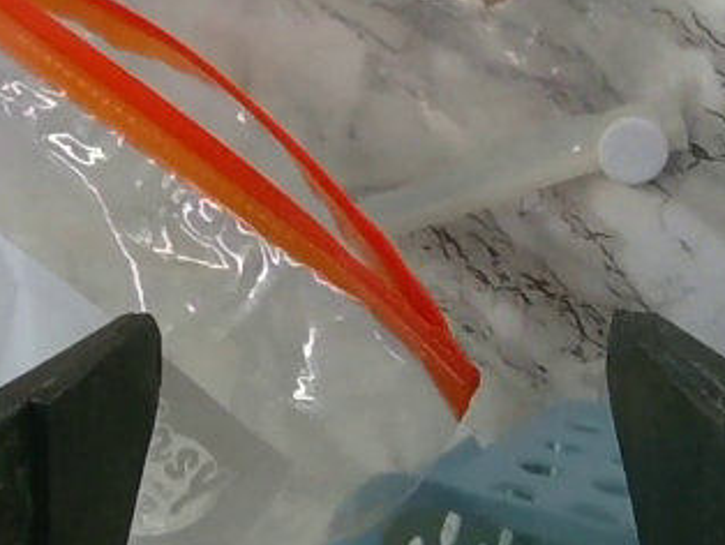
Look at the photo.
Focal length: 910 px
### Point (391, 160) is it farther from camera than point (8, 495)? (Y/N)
Y.

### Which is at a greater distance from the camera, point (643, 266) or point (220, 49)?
Farther: point (220, 49)

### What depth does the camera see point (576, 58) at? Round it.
The depth is 8 in.

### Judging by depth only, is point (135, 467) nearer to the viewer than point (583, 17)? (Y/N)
Y.

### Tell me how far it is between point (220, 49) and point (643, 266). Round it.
They're about 5 in apart.

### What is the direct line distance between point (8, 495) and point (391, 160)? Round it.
Roughly 6 in in a straight line.

